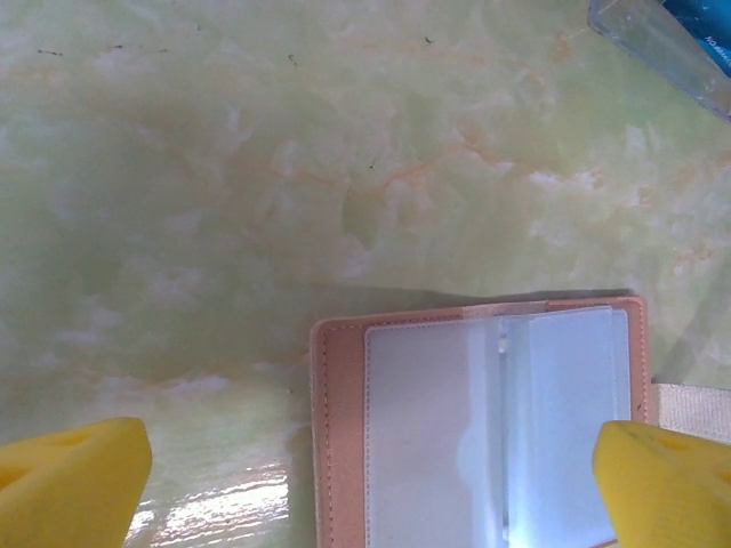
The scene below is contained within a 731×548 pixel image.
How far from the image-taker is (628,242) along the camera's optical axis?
0.666 feet

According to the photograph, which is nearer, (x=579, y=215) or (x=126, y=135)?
(x=126, y=135)

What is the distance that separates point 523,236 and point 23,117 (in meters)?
0.169

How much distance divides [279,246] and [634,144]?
0.171m

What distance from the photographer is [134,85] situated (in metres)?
0.128

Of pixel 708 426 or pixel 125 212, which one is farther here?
pixel 708 426

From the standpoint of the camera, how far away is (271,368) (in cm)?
14.2

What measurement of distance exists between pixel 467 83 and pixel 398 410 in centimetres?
12.5

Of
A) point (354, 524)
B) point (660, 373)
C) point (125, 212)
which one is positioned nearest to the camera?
point (125, 212)

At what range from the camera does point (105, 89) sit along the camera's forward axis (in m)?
0.126

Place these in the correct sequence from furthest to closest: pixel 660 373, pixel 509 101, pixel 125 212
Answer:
pixel 660 373
pixel 509 101
pixel 125 212

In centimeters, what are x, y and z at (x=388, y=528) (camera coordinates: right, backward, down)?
(0.8, -15.7, 8.9)

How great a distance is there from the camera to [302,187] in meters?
0.147

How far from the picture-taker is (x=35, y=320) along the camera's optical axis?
0.391 ft

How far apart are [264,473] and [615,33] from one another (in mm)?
231

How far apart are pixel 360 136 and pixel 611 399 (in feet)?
0.494

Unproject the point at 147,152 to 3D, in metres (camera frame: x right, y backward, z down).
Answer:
(-0.063, -0.130, -0.035)

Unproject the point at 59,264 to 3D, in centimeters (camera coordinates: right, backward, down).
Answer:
(-8.3, -12.1, -0.3)

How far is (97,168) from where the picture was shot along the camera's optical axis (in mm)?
125

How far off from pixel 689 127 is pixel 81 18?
258mm

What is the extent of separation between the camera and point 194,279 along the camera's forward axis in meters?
0.134

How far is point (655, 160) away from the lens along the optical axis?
0.210 m

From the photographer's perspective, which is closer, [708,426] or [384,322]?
[384,322]
